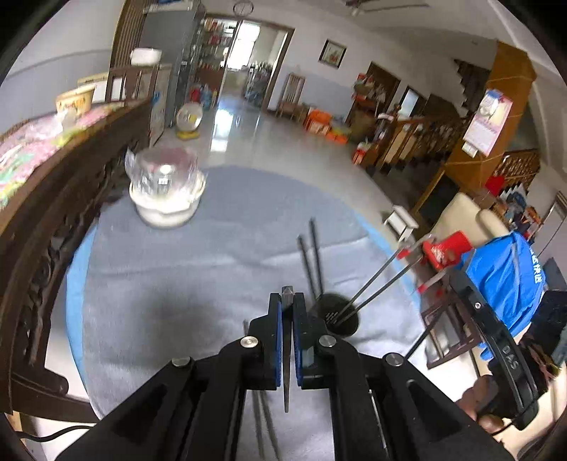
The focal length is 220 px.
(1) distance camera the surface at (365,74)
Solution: 346.7cm.
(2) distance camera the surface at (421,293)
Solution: 141.4cm.
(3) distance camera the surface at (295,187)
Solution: 75.2cm.
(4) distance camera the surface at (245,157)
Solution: 224.0cm.
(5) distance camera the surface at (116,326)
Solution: 27.0cm.
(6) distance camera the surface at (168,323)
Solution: 31.4cm.
